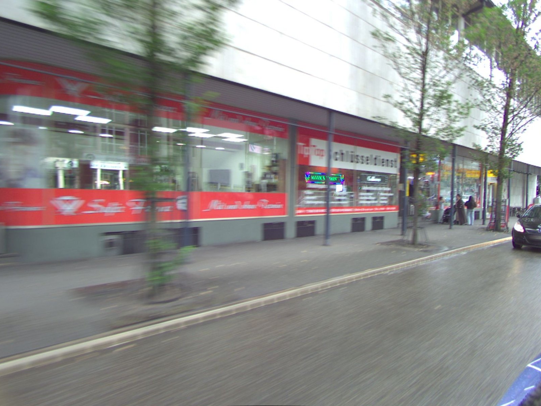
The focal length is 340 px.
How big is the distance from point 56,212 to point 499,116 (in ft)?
56.7

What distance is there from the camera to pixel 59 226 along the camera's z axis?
21.6 feet

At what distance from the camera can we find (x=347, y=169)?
13.8 m

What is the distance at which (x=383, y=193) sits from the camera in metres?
14.3

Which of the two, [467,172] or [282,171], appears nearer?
[282,171]

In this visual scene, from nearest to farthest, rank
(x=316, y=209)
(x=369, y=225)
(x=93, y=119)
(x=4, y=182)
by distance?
(x=4, y=182) < (x=93, y=119) < (x=316, y=209) < (x=369, y=225)

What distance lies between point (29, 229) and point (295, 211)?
22.9 feet

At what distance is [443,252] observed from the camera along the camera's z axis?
898 centimetres

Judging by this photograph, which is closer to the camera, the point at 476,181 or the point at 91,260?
the point at 91,260

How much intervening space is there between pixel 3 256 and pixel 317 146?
8.82 m

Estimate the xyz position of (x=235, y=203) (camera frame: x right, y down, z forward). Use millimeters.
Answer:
(-973, 21, 9314)

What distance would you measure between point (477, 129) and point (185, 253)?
611 inches

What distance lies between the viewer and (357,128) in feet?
40.4

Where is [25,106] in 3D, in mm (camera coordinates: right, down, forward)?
(-5432, -2053, 7397)

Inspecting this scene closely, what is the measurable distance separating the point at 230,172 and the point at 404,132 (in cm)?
650

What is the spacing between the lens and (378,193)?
49.8ft

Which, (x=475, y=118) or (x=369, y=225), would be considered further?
(x=475, y=118)

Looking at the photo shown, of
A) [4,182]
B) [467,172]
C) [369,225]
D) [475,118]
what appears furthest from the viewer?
[467,172]

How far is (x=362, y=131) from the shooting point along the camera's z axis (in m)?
12.9

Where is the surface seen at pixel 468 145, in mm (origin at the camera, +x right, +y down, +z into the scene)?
(9455, -2621, 16048)

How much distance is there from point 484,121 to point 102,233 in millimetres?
17967

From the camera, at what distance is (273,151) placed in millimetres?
11033

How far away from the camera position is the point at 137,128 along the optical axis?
8281 millimetres
